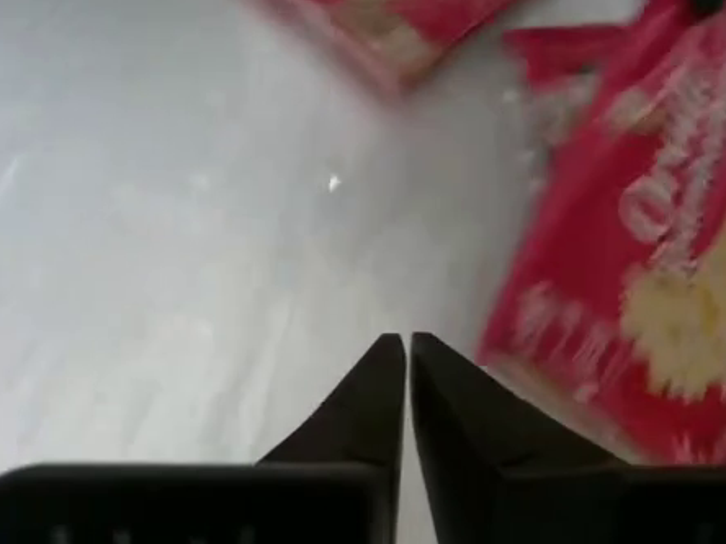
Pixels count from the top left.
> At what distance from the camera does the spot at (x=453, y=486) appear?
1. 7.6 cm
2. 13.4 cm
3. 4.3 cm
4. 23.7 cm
1
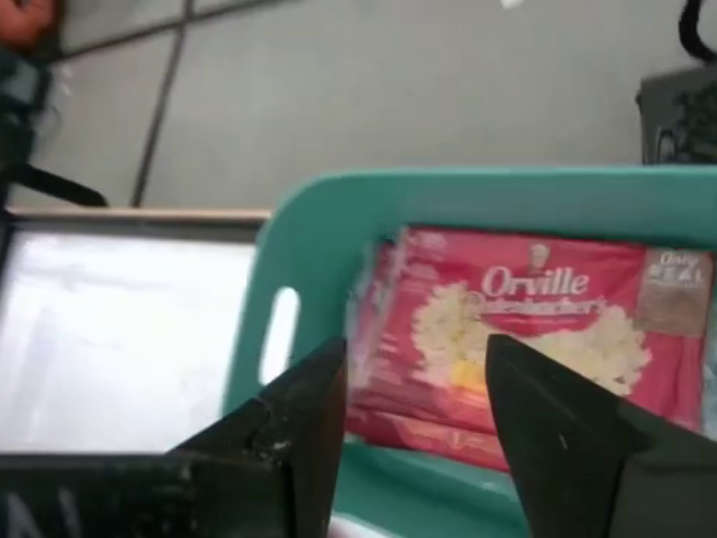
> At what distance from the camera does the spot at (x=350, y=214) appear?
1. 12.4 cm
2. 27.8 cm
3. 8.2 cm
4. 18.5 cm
2
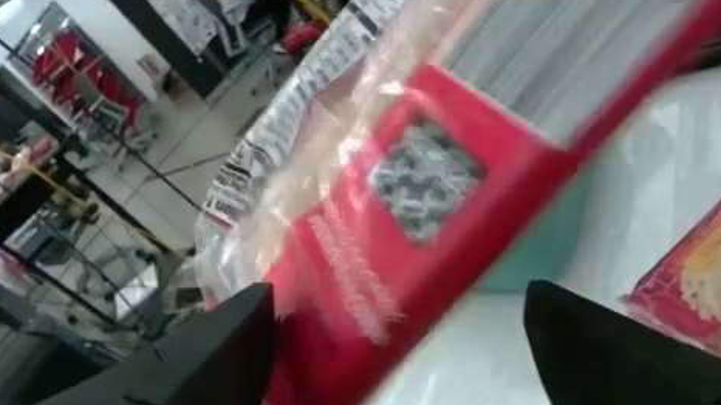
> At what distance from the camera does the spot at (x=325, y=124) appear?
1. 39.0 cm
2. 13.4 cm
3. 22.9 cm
2
